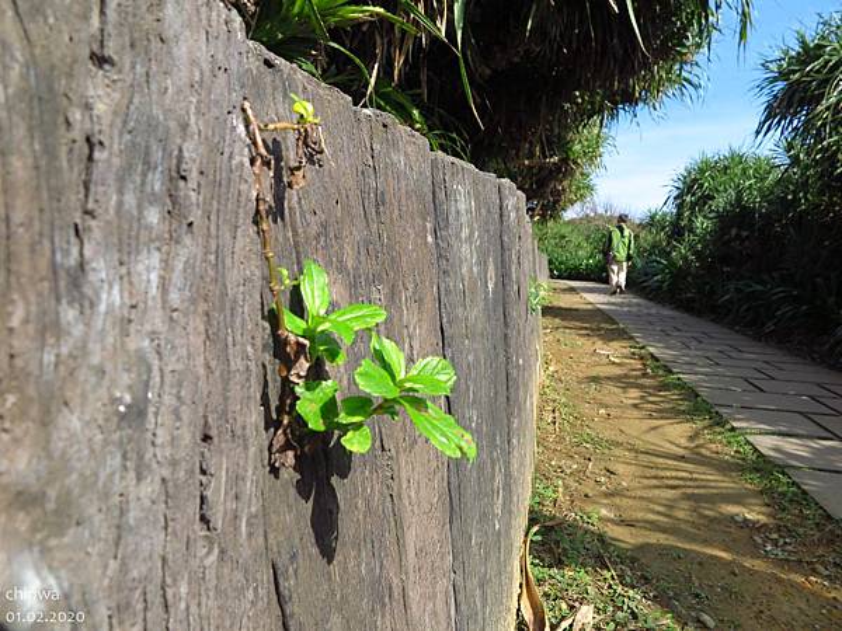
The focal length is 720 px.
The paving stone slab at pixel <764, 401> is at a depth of 3050 millimetres.
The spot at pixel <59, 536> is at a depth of 641 millimetres.
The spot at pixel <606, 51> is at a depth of 2562 millimetres.
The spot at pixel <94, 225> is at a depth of 652 millimetres.
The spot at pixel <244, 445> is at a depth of 748 millimetres.
